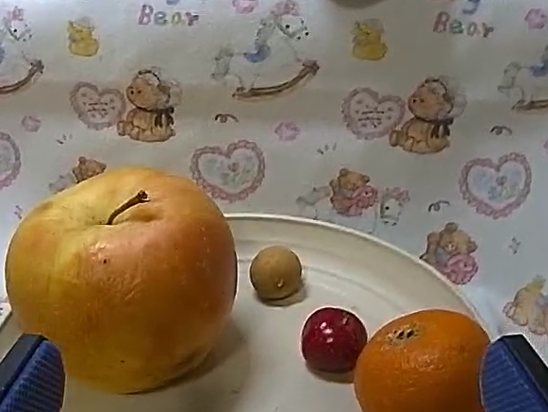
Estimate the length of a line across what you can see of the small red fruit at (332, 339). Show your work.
True size ≈ 2.7 cm
Edge pixels: (316, 372), (347, 310)
Size in the image = √((347 − 316)² + (372 − 310)²) = 69 px
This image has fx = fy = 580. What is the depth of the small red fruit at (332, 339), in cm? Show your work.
Distance = focal length × true size / size in the image = 580 × 2.7 / 69 = 22.7 cm
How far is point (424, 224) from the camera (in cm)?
27.5
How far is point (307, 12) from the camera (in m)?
0.240
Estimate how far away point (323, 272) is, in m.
0.268
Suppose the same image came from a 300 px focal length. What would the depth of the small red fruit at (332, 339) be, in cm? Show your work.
Distance = focal length × true size / size in the image = 300 × 2.7 / 69 = 11.7 cm
